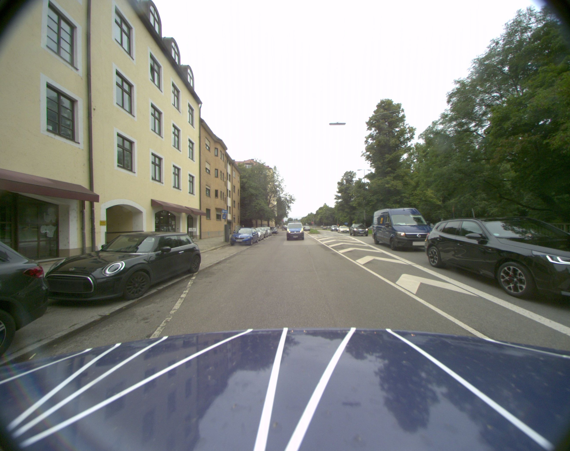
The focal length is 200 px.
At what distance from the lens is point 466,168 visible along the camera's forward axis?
1401 cm

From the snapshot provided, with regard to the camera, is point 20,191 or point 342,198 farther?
point 342,198

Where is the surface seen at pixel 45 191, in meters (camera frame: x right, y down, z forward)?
(-8.16, -1.22, 6.78)

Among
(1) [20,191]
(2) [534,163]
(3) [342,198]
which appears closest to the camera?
(1) [20,191]

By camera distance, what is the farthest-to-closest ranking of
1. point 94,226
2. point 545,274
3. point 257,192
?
point 257,192
point 94,226
point 545,274

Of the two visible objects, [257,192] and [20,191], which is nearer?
[20,191]

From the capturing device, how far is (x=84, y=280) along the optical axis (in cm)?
387

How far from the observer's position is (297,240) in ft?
70.5

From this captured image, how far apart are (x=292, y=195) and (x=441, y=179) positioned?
38271 millimetres

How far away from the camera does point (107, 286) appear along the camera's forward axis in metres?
3.92

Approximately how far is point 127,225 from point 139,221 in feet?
2.43

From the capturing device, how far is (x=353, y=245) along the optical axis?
15.7 m

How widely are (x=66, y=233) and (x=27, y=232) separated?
1.00m

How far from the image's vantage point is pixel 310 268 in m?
7.71

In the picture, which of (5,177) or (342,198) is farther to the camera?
(342,198)

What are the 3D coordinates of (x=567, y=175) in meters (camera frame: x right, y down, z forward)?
(17.84, -3.31, 12.68)

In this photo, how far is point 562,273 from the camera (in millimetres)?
3424

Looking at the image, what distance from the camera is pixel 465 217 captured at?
4767 centimetres

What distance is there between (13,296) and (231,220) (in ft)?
108

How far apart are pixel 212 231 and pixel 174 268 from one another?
66.7 ft

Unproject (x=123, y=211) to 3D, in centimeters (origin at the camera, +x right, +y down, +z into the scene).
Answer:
(-1021, -103, 1257)

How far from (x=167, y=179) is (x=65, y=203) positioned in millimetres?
7644

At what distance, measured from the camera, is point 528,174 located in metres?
11.4
